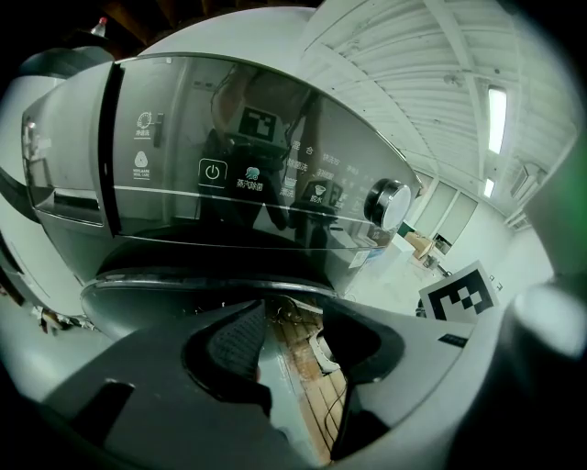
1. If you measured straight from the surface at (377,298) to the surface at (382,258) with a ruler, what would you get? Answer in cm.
Roughly 67.8 cm.
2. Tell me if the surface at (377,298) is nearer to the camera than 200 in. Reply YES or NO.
YES.
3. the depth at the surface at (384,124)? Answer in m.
Estimated at 3.123 m.
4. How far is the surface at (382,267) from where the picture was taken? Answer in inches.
81.0 in.
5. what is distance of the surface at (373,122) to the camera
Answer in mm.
Close to 3387 mm.
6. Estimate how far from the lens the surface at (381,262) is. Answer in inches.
Somewhere near 81.9 in.
